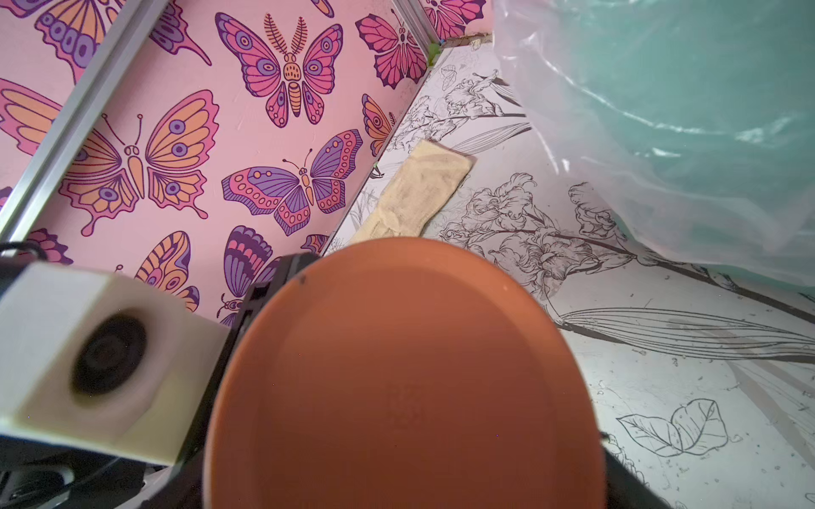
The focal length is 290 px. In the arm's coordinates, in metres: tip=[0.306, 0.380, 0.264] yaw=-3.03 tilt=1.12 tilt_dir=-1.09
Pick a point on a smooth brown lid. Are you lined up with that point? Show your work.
Smooth brown lid: pixel (403, 389)
Spot straight below the gripper: (402, 412)
Offset right in the picture ≈ 0.021 m
Offset up in the picture ≈ 0.003 m
Picture right, in the arm's axes = (cos(yaw), sin(yaw)) = (cos(-3.03), sin(-3.03)) = (-0.994, -0.111)
Picture up, in the arm's axes = (-sin(yaw), cos(yaw)) = (0.111, -0.994)
Move = offset right × picture right + offset up × picture up = 0.021 × (-0.994, -0.111) + 0.003 × (0.111, -0.994) = (-0.021, -0.005) m
New position = tip + move = (0.306, 0.380) + (-0.021, -0.005) = (0.285, 0.375) m
Length of the move = √((-0.021)² + (-0.005)²) = 0.022 m
Lined up (within 0.02 m)? 0.022 ≥ 0.02, so no
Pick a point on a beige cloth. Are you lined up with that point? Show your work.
Beige cloth: pixel (420, 189)
Spot straight below the gripper: (402, 412)
Offset right in the picture ≈ -0.134 m, after correcting for the viewing angle (in raw pixels, the point is right of the landing spot)
Offset up in the picture ≈ 0.321 m
Picture right, in the arm's axes = (cos(yaw), sin(yaw)) = (cos(-3.03), sin(-3.03)) = (-0.994, -0.111)
Picture up, in the arm's axes = (-sin(yaw), cos(yaw)) = (0.111, -0.994)
Move = offset right × picture right + offset up × picture up = -0.134 × (-0.994, -0.111) + 0.321 × (0.111, -0.994) = (0.169, -0.304) m
New position = tip + move = (0.306, 0.380) + (0.169, -0.304) = (0.475, 0.076) m
Length of the move = √(0.169² + (-0.304)²) = 0.348 m
Lined up (within 0.02 m)? 0.348 ≥ 0.02, so no
